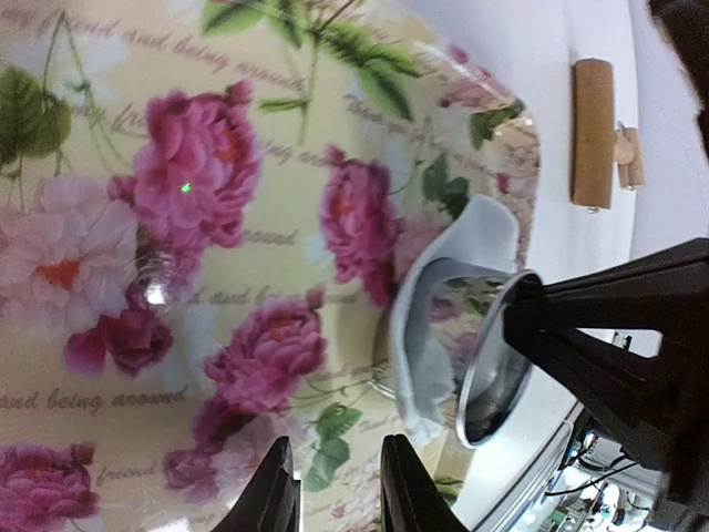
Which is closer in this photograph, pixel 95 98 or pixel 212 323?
pixel 95 98

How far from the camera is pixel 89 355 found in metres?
0.063

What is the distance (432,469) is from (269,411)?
11.9 centimetres

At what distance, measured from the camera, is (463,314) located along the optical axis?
10.3 centimetres

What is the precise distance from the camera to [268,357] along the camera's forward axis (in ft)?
0.302

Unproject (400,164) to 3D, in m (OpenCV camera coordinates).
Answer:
(0.017, -0.029, 0.112)

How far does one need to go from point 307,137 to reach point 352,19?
0.111ft

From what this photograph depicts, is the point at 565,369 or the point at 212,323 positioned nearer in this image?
the point at 212,323

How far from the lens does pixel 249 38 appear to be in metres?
0.074

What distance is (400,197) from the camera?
0.114m

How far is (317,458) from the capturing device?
4.35 inches

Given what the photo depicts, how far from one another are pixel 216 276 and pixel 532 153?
139mm

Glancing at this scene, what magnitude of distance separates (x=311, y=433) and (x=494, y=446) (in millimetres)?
186

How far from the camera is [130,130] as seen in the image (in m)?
0.062

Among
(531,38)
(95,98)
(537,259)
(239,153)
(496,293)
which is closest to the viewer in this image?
(95,98)

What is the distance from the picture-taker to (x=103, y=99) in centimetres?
5.7

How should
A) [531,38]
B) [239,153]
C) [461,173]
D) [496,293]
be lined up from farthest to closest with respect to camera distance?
[531,38] > [461,173] > [496,293] > [239,153]

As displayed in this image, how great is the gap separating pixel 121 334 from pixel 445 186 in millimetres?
110

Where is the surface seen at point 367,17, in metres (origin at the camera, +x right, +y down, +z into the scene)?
(0.006, -0.062, 0.083)

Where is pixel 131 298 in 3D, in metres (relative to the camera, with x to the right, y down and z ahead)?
(-0.043, 0.008, 0.068)

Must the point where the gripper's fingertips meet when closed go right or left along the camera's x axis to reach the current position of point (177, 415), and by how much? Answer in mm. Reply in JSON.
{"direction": "left", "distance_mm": 40}

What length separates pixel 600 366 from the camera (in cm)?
11.0

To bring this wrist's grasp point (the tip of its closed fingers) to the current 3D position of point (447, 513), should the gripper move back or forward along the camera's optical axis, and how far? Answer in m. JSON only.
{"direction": "back", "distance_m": 0.034}

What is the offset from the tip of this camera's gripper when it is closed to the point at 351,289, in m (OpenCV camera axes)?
(0.001, -0.043, 0.013)

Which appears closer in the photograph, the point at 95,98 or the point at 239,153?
the point at 95,98

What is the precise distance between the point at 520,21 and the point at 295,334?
185 millimetres

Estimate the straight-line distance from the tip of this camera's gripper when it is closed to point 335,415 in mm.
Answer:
19
